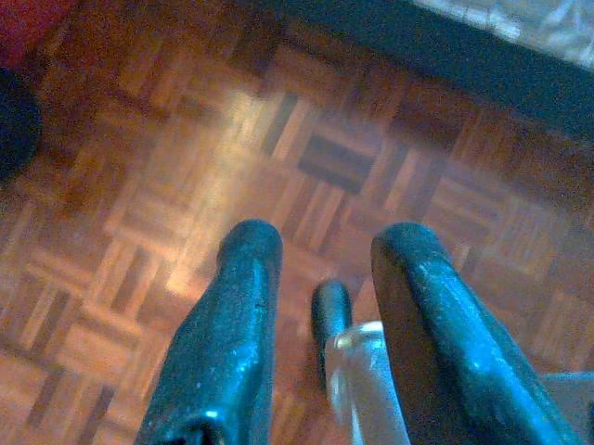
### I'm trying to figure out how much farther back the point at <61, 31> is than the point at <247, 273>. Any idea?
about 60.8 cm

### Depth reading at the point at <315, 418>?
about 63.9 cm

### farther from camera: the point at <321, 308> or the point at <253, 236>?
the point at <321, 308>

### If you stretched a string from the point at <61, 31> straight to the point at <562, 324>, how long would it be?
about 106.1 cm

